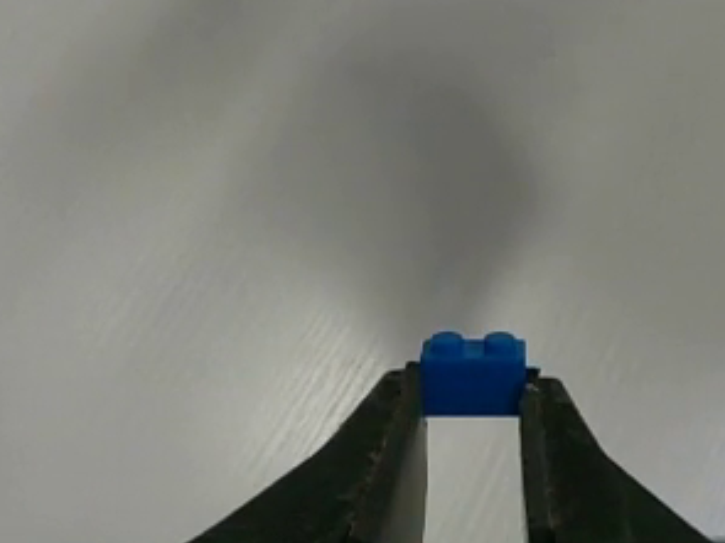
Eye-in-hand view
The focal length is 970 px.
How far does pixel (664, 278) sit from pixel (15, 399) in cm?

Roughly 24.9 cm in a straight line.

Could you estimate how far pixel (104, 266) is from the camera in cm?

The camera is 37.0 cm from pixel (104, 266).

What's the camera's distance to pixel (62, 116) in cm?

The camera is 38.5 cm from pixel (62, 116).

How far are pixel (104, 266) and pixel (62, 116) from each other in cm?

Around 6.1 cm.

